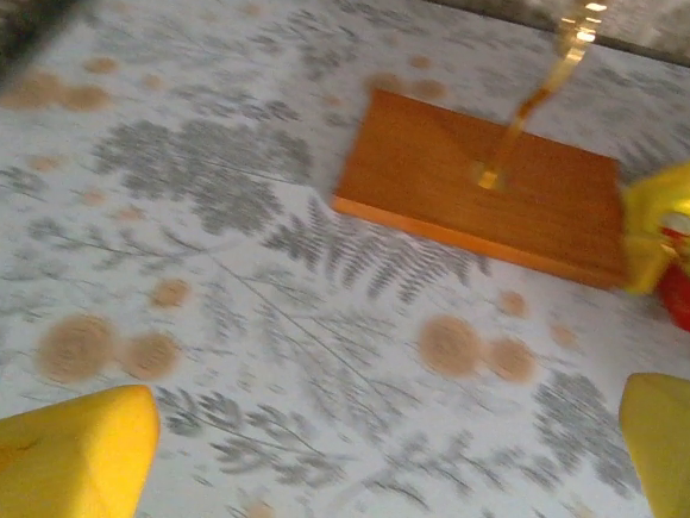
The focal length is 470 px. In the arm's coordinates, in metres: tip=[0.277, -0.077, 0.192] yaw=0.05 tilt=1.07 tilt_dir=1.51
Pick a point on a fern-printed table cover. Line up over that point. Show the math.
Fern-printed table cover: at (227, 74)
Going straight down, the gripper lands at: (322, 493)
Gap right in the image ≈ -0.101 m
Gap up in the image ≈ 0.312 m
Image right, in the arm's axes = (cos(yaw), sin(yaw)) = (cos(0.05), sin(0.05)) = (0.999, 0.050)
Image up, in the arm's axes = (-sin(yaw), cos(yaw)) = (-0.050, 0.999)
Move = gap right × image right + gap up × image up = -0.101 × (0.999, 0.050) + 0.312 × (-0.050, 0.999) = (-0.116, 0.307) m
Goal = tip + move = (0.277, -0.077) + (-0.116, 0.307) = (0.161, 0.230) m
Distance to move = √((-0.116)² + 0.307²) = 0.328 m
Lined up before the move (within 0.02 m)? 0.328 ≥ 0.02, so no
